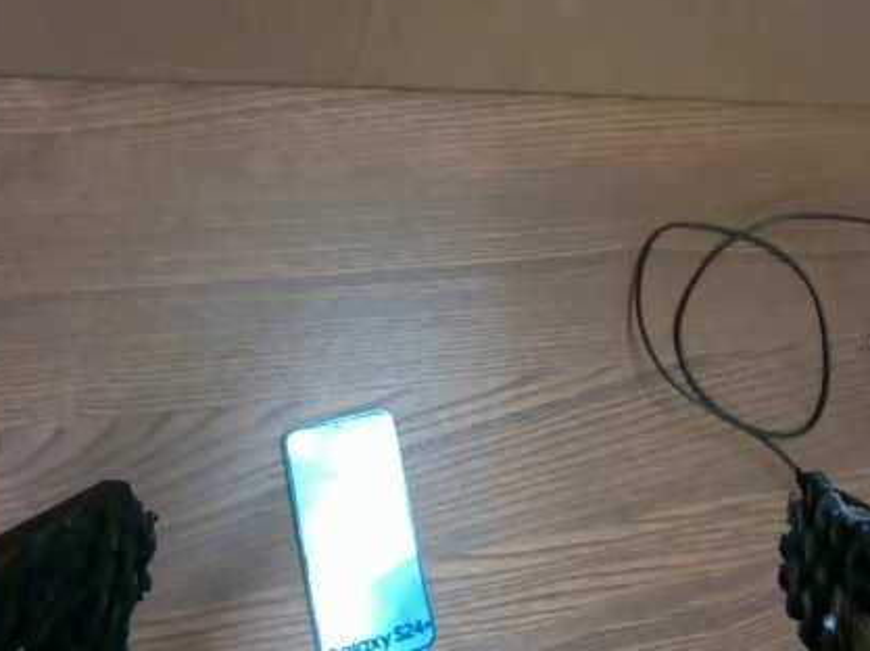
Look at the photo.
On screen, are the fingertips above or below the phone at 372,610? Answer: Above.
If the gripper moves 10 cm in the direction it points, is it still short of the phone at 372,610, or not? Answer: Yes.
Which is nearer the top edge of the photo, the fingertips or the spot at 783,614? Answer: The fingertips.
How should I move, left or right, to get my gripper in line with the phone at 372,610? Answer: Left.
